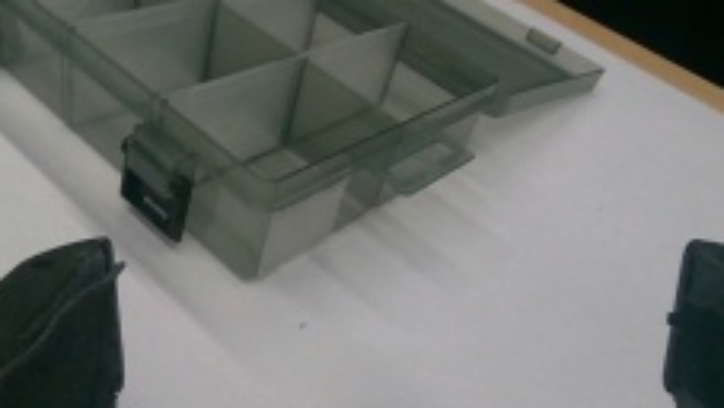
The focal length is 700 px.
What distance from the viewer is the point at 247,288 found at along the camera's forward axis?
0.704 ft

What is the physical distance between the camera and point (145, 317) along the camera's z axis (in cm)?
19.6

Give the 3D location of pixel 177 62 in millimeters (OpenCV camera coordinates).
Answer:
(-73, -56, 271)

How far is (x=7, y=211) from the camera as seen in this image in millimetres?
212

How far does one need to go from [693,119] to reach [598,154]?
10.1cm

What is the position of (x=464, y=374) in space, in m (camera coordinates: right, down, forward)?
(0.031, 0.052, 0.212)

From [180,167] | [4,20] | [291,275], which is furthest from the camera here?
[4,20]

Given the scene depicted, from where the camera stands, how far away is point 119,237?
0.710 feet

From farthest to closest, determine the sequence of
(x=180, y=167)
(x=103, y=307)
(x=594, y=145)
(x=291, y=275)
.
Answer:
1. (x=594, y=145)
2. (x=291, y=275)
3. (x=180, y=167)
4. (x=103, y=307)

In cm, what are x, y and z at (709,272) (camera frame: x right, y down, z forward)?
(4.3, 0.8, 8.6)

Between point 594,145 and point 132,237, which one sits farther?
point 594,145

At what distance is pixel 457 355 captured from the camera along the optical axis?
0.217m

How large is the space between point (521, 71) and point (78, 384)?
0.345 metres

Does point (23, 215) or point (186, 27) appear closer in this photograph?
point (23, 215)

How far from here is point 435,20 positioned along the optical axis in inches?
16.19

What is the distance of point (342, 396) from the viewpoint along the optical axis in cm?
19.4

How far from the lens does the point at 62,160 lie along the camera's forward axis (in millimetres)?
237

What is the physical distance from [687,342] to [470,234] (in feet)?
0.578

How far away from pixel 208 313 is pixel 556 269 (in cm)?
13.4

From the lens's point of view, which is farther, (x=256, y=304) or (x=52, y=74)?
(x=52, y=74)

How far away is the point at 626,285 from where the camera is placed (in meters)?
0.268

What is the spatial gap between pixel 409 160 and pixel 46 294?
167mm

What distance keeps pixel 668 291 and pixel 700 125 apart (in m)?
0.167
